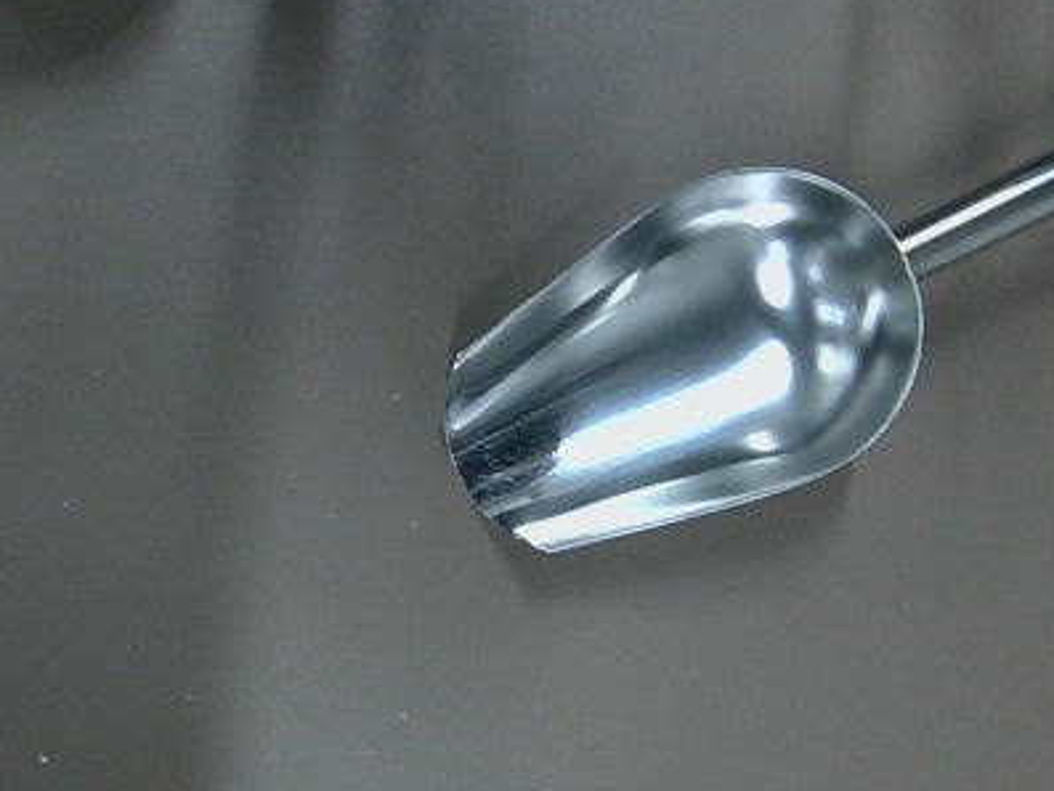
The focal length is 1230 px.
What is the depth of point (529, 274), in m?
0.411
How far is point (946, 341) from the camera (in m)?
0.413
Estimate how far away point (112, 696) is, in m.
0.402
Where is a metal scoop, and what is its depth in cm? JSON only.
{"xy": [731, 346], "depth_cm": 38.3}
